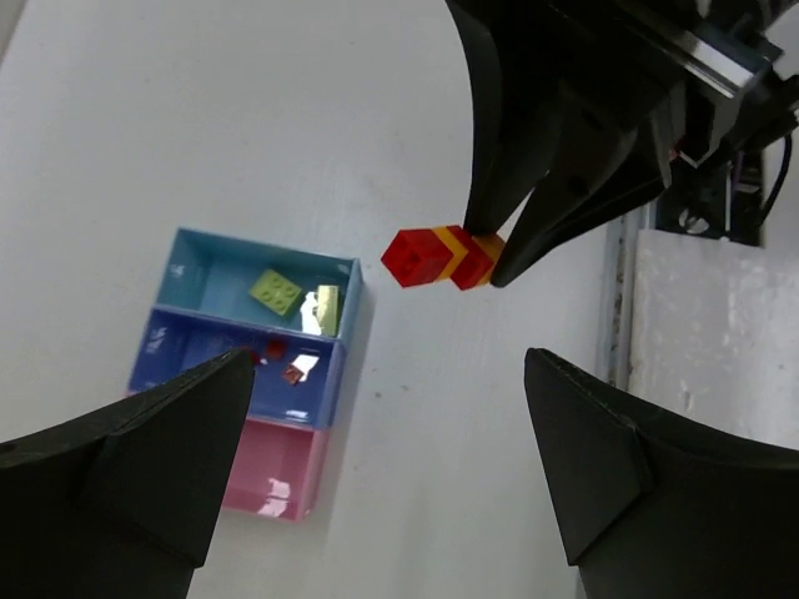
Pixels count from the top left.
Q1. If your gaze crosses the photo side to side and lands on the red lego at (417, 256) later than the yellow-green lego at (272, 290), which edge is it heading toward, right or left?
A. right B. left
A1. A.

Q2. In a depth image where larger numbers mean farther from the camera, which would have the smaller value, the red lego at (417, 256) or the yellow-green lego at (272, 290)?
A. the yellow-green lego B. the red lego
A2. B.

Q3. Would a person facing the camera see the red lego at (417, 256) to the left of the yellow-green lego at (272, 290)?
A. yes B. no
A3. A.

